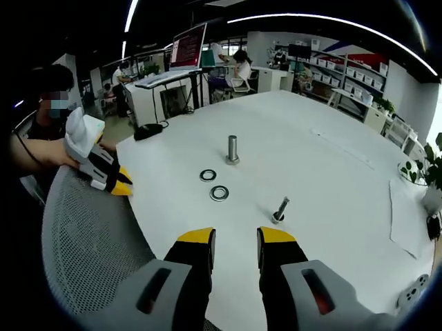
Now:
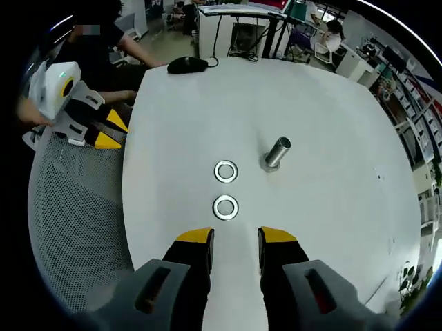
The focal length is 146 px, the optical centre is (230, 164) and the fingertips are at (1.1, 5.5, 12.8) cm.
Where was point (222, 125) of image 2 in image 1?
[191, 154]
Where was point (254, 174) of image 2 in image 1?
[226, 169]
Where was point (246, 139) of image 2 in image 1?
[210, 155]
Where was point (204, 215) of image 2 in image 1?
[205, 205]
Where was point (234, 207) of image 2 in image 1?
[224, 191]
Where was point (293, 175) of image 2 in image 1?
[251, 160]
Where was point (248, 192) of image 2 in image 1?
[230, 181]
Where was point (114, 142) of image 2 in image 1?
[127, 188]
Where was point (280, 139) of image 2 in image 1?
[229, 138]
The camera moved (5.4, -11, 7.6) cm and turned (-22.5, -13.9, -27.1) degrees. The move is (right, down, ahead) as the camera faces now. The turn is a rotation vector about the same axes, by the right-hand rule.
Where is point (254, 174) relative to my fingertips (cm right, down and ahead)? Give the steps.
Match in image 1: (226, 169)
Lens distortion: small
Without the rotation = (226, 169) rotated by (22.5, 13.9, 27.1) degrees = (274, 117)
Parallax in y = 117 − 174 = -57 px
Pixels from centre = 117 − 164 = -47 px
Depth = (focal length × move down − pixels from centre × move ahead) / parallax = (146 × (-11) − (-47) × 7.6) / (-57) = (-1606 − (-357.2)) / (-57) = -1248.8 / (-57) = 21.9 cm
Right of the camera = (x − centre x) × depth / focal length = (254 − 230) × 21.9 / 146 = 3.6 cm
Down from the camera = (y − centre y) × depth / focal length = (174 − 164) × 21.9 / 146 = 1.5 cm
From the fingertips = (right, down, depth) − fingertips = (3.6, 1.5, 21.9) − (1.1, 5.5, 12.8) = (2.5, -4.0, 9.1) cm
Between the fingers? no
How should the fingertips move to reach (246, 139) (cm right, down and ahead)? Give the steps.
Match in image 1: (210, 155)
Lens distortion: small
Without the rotation = (210, 155) rotated by (22.5, 13.9, 27.1) degrees = (266, 94)
Parallax in y = 94 − 139 = -45 px
Pixels from centre = 94 − 164 = -70 px
Depth = (focal length × move down − pixels from centre × move ahead) / parallax = (146 × (-11) − (-70) × 7.6) / (-45) = (-1606 − (-532)) / (-45) = -1074 / (-45) = 23.9 cm
Right of the camera = (x − centre x) × depth / focal length = (246 − 230) × 23.9 / 146 = 2.6 cm
Down from the camera = (y − centre y) × depth / focal length = (139 − 164) × 23.9 / 146 = -4.1 cm
From the fingertips = (right, down, depth) − fingertips = (2.6, -4.1, 23.9) − (1.1, 5.5, 12.8) = (1.5, -9.6, 11.1) cm
Between the fingers? no
